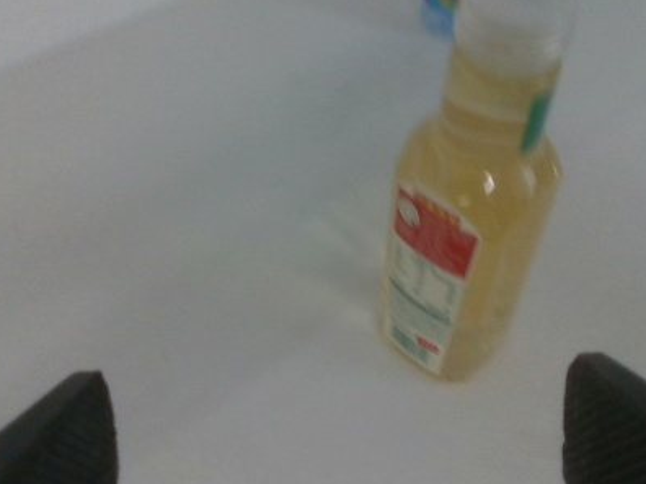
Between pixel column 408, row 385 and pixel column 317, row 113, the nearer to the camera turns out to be pixel column 408, row 385.
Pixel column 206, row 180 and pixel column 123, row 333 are 13.1 cm apart.
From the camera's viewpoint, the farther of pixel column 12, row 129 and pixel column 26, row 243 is pixel column 12, row 129.
